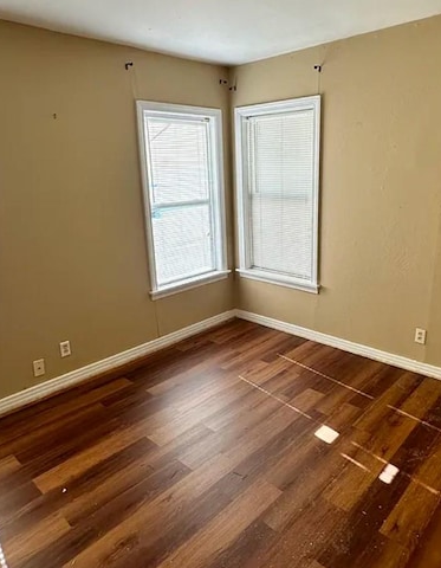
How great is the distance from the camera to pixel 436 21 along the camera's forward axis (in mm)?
2384

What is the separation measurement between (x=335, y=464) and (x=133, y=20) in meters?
2.82

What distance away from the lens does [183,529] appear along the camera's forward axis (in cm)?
180

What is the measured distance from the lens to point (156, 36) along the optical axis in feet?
9.05

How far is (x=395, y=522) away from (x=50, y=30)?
11.0 ft

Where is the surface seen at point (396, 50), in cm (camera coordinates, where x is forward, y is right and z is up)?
(259, 118, 155)

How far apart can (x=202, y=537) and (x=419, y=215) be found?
2.33 meters

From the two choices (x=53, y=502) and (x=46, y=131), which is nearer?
(x=53, y=502)

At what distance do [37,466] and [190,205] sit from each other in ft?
7.72

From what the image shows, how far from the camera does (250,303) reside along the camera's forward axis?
4.13m

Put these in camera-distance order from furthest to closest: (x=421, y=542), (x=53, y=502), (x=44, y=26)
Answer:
1. (x=44, y=26)
2. (x=53, y=502)
3. (x=421, y=542)

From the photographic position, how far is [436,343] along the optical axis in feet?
9.21

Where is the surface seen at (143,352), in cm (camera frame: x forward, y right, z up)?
(349, -65, -58)

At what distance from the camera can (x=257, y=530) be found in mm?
1771

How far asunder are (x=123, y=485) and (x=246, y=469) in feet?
2.07

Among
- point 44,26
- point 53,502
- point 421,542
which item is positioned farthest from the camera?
point 44,26

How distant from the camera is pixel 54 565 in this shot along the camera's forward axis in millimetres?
1688

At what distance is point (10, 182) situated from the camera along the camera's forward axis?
2.57 metres

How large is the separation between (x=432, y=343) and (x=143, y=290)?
7.45ft

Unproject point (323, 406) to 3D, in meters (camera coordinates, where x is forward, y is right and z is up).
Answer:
(2.63, 0.69, -0.81)

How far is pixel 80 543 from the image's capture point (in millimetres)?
1775

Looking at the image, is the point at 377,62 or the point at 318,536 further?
the point at 377,62

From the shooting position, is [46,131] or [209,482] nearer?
[209,482]
